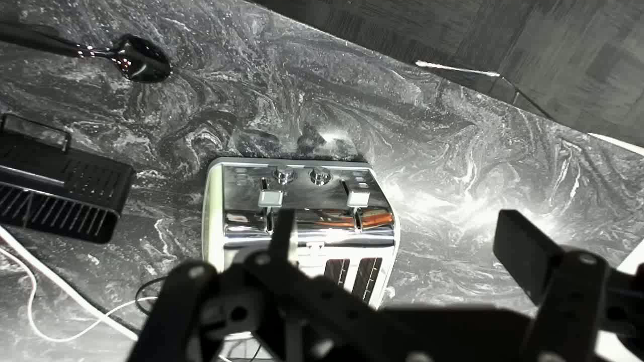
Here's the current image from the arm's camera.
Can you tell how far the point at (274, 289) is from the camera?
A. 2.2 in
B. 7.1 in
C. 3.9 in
C. 3.9 in
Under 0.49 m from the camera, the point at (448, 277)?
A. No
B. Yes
A. No
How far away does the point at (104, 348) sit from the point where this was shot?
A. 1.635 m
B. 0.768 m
B. 0.768 m
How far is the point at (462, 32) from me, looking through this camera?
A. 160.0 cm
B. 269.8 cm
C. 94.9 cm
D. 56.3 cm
A. 160.0 cm
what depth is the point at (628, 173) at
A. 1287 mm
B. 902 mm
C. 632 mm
B. 902 mm
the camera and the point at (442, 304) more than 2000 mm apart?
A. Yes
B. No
B. No
